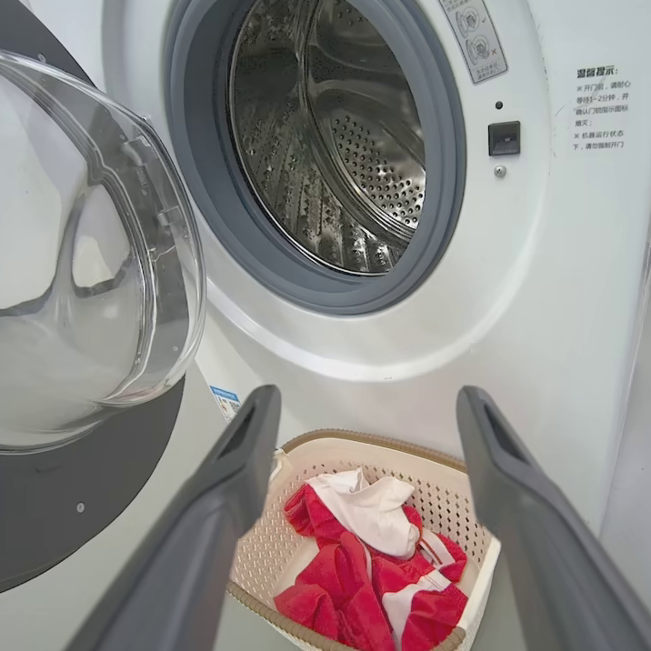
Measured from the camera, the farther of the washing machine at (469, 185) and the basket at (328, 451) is the basket.
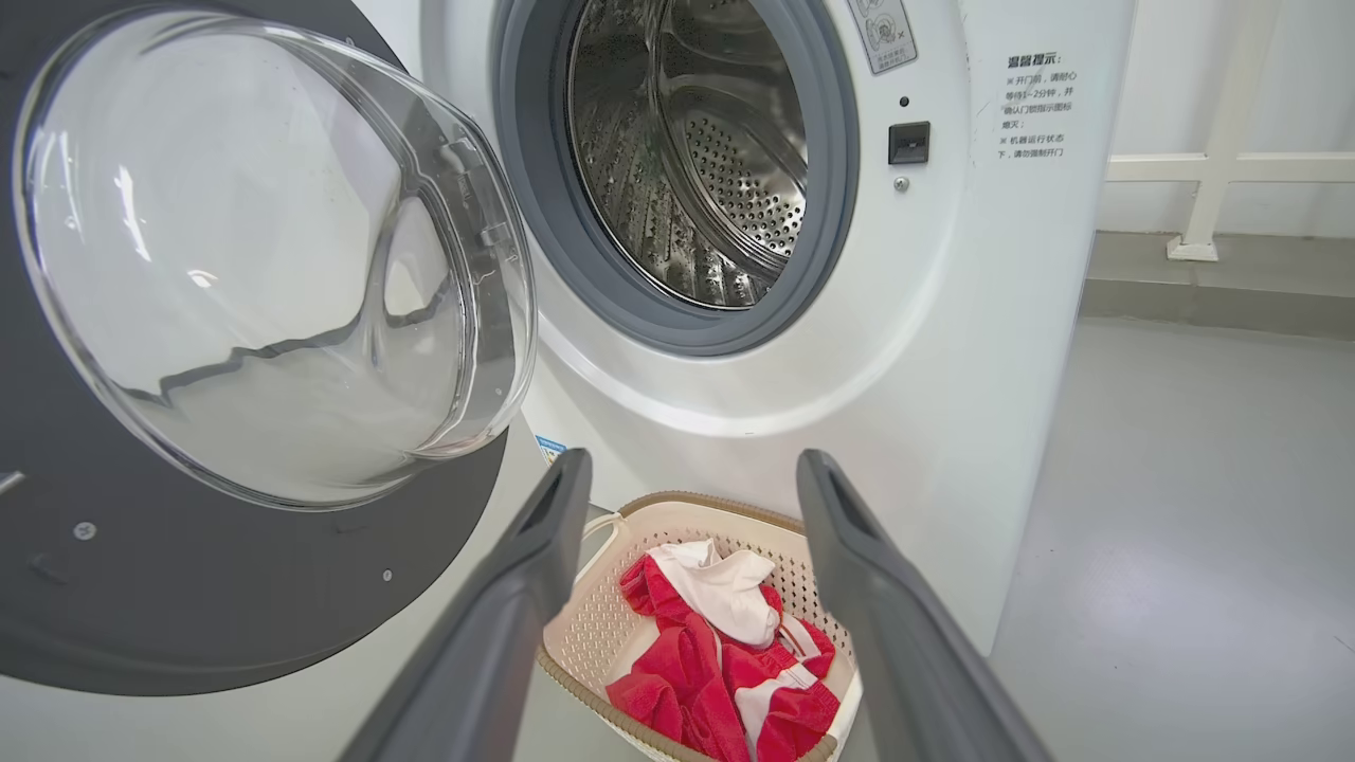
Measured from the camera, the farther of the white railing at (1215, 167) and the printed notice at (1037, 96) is the white railing.
